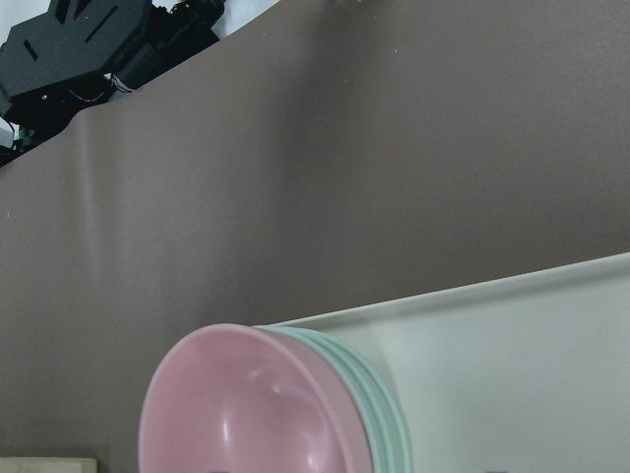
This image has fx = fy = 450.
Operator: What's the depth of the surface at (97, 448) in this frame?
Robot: 39.9 centimetres
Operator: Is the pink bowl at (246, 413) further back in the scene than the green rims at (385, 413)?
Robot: Yes
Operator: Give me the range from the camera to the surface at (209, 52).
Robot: 44.2 centimetres
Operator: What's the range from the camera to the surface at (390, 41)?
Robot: 34.5 centimetres
